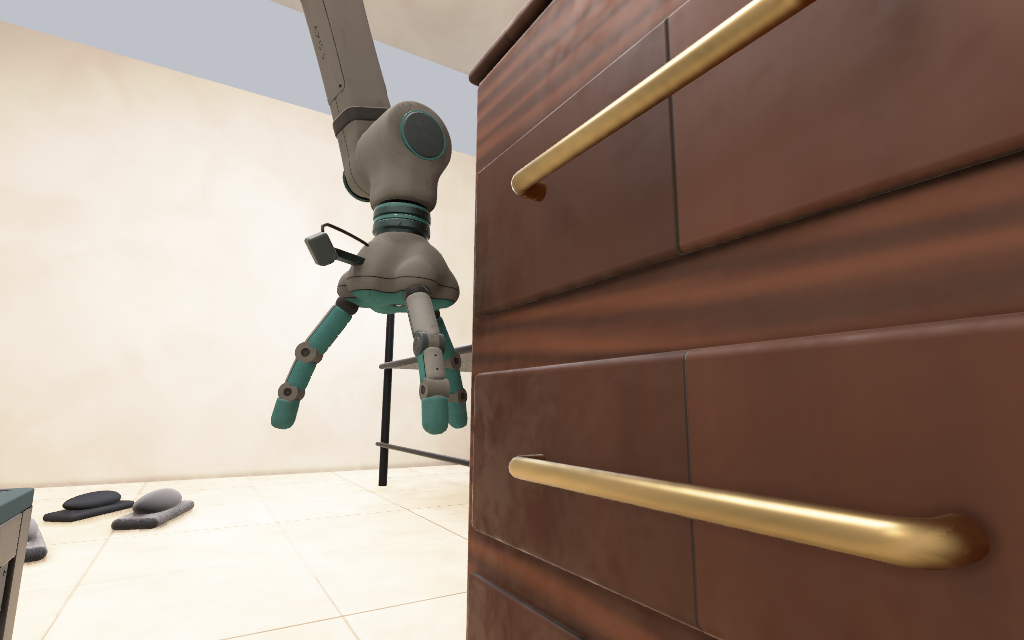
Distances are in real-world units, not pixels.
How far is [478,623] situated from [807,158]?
473 mm

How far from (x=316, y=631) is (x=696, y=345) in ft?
2.94

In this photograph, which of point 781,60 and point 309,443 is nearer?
point 781,60

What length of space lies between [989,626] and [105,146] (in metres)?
3.55

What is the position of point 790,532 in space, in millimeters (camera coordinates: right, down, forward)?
(108, 82, 198)

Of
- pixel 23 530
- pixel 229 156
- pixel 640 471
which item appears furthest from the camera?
pixel 229 156

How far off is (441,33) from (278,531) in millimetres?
3322

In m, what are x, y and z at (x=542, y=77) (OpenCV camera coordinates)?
(0.030, -0.236, 0.498)

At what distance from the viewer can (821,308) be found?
251 mm

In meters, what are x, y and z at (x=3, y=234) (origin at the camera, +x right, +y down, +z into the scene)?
(-2.409, -0.405, 2.429)

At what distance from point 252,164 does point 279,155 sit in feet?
0.56

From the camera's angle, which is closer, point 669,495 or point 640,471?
point 669,495

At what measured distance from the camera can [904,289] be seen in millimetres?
222

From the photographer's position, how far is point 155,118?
9.255ft

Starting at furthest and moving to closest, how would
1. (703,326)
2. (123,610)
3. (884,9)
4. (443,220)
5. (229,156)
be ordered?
(443,220)
(229,156)
(123,610)
(703,326)
(884,9)

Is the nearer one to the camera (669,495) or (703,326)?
(669,495)

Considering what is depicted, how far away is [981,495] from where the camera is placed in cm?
18.8

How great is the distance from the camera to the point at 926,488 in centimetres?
20.2

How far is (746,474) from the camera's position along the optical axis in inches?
10.56

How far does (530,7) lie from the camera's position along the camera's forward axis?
52.0cm

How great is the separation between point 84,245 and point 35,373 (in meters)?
0.66

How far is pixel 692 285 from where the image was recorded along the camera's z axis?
320 millimetres

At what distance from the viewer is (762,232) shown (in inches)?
11.11
